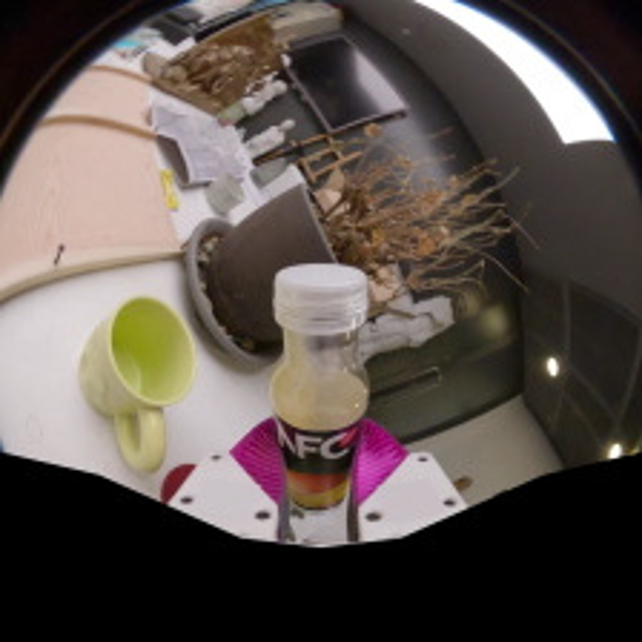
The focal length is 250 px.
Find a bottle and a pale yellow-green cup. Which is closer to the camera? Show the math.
Bottle: pixel (319, 391), depth: about 9.5 cm
Pale yellow-green cup: pixel (139, 362), depth: about 18.3 cm
Compare the depths: 9.5 < 18.3
Closer: bottle
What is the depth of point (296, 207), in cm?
28.7
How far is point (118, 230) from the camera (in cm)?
20.8
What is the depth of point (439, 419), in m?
3.154
